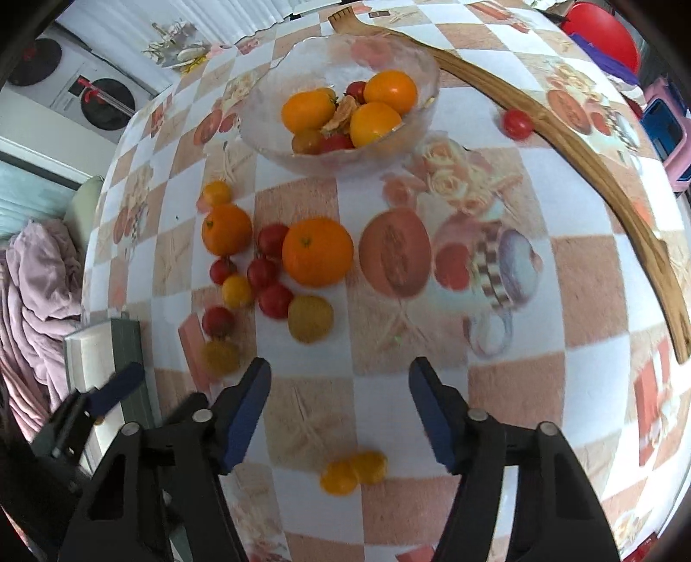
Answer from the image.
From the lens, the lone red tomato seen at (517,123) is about 4 in away.
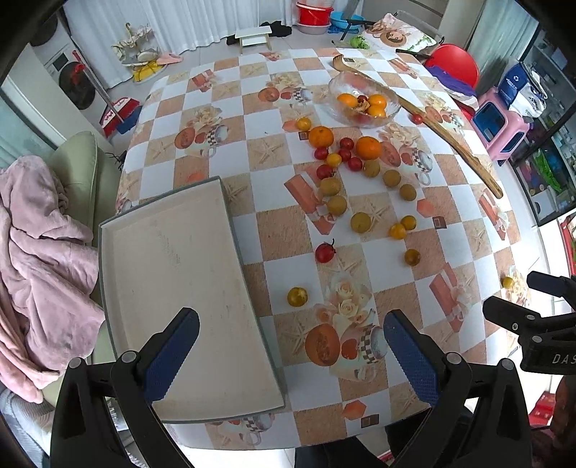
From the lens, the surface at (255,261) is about 11 in away.
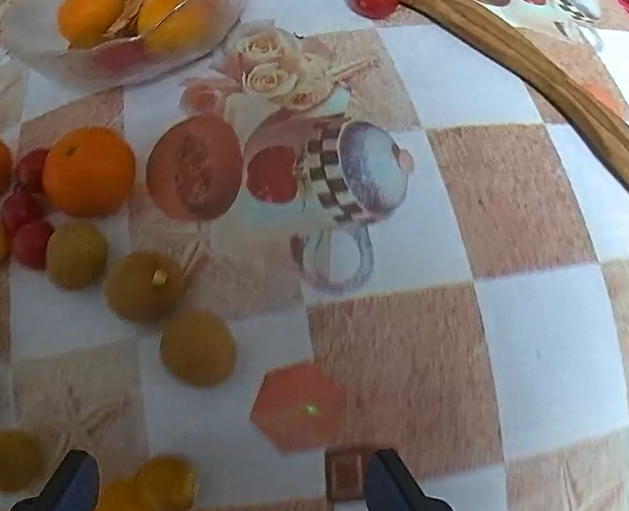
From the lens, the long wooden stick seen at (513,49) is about 7 in away.
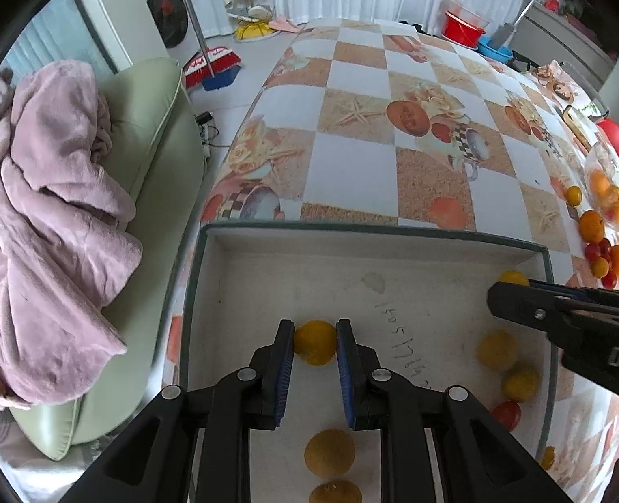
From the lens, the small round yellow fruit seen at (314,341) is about 4 in away.
